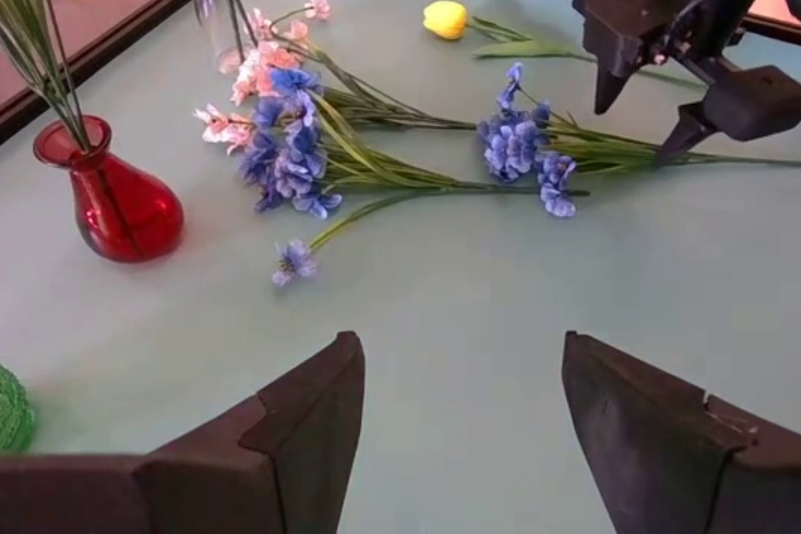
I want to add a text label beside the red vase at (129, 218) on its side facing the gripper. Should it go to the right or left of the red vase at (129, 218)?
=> Right
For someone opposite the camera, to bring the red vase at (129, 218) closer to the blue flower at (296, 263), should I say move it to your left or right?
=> Left
